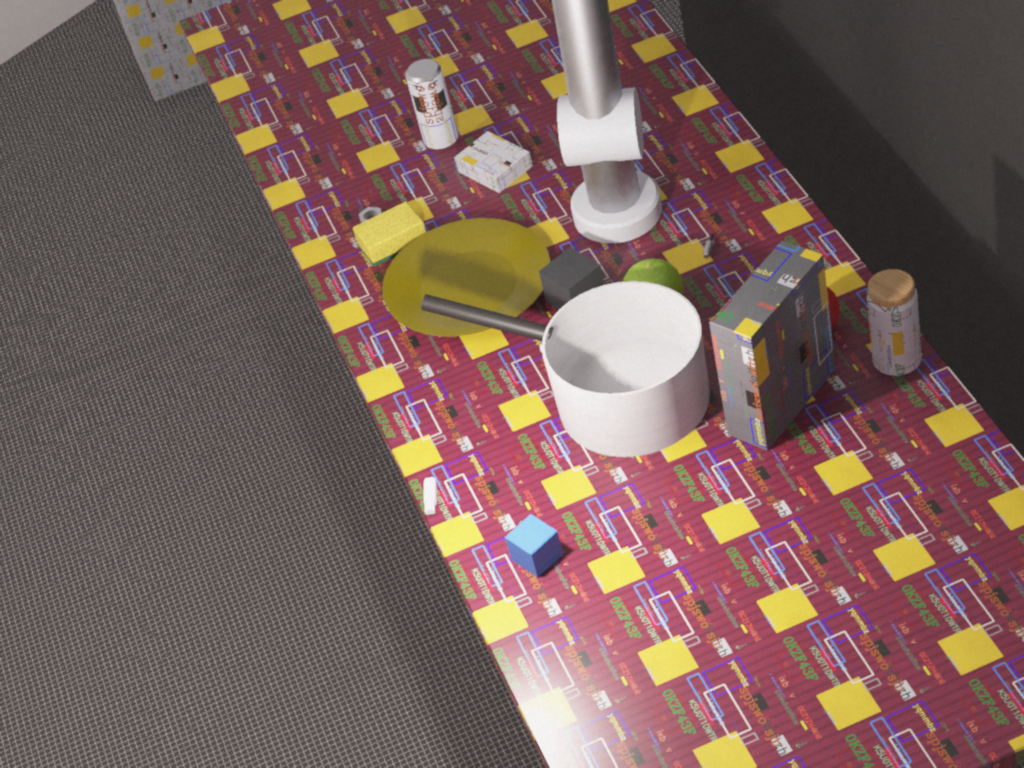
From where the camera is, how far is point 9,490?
384.6 centimetres

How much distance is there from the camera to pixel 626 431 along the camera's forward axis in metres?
2.60

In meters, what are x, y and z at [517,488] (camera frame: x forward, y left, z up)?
(2.636, -0.007, -0.131)

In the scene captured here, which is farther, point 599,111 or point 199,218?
point 199,218

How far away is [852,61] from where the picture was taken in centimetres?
313.2

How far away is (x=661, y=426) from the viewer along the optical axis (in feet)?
8.55

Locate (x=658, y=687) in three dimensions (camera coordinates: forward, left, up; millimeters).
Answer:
(2386, -166, -344)

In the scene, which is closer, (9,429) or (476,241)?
(476,241)

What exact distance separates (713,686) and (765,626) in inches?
3.93

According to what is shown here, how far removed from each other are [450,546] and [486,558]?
0.171 ft

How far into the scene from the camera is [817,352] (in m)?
2.62

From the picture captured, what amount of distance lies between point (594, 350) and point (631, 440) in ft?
0.61

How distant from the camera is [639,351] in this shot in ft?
9.05

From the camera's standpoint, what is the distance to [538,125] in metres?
3.13

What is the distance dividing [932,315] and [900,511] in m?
0.80

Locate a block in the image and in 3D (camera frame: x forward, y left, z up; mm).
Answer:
[534,545], at (2506, -27, -192)

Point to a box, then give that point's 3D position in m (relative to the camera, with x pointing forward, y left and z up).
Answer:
(493, 161), at (3.047, 0.027, 0.322)

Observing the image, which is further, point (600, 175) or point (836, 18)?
point (836, 18)

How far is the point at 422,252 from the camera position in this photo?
116.54 inches
